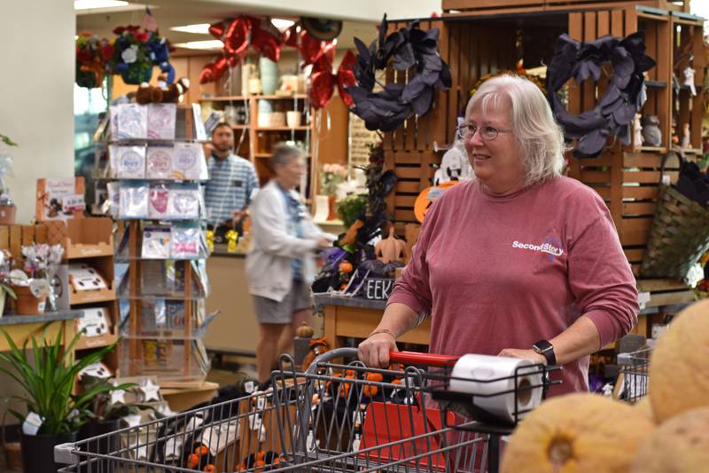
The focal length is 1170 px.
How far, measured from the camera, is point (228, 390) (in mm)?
5281

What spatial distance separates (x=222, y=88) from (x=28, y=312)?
7.14 meters

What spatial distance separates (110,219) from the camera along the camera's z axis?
7012 mm

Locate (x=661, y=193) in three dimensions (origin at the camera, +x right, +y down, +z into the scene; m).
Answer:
(1.35, -0.19, 5.15)

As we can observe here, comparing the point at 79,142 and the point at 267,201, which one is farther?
the point at 79,142

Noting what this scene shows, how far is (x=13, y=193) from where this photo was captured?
6.72 m

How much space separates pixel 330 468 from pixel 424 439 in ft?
1.51

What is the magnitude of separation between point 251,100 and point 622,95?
7853 millimetres

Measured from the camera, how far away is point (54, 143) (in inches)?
275

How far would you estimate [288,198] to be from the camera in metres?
7.15

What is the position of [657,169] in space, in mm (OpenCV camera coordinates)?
(1353, -301, 5246)

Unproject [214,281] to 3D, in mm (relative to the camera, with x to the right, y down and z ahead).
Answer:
(-1177, 379, 9828)

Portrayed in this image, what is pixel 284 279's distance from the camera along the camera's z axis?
7047mm

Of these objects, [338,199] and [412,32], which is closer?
[412,32]

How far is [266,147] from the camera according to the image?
1253 centimetres

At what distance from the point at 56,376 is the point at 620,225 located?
285cm

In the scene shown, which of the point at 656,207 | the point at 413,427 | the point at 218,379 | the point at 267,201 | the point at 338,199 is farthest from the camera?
the point at 338,199

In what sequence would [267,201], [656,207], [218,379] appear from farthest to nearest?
[218,379], [267,201], [656,207]

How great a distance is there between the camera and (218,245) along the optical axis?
9844 millimetres

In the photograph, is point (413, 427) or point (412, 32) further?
point (412, 32)

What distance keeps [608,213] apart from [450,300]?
0.38 meters

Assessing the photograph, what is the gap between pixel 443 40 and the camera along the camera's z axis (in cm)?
547

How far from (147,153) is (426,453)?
19.6 ft
